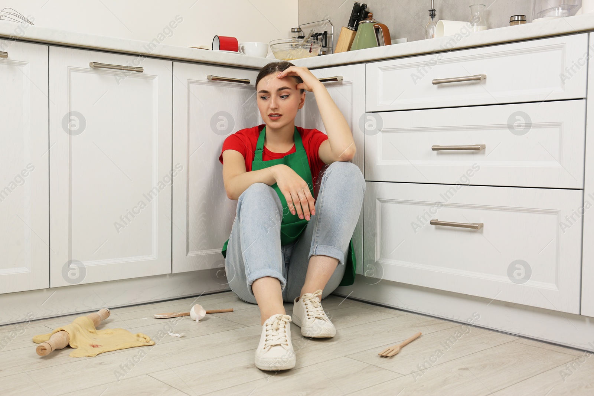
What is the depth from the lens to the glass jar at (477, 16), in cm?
180.8
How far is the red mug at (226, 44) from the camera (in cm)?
201.4
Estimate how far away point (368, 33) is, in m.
2.014
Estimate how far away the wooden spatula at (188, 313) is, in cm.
150.3
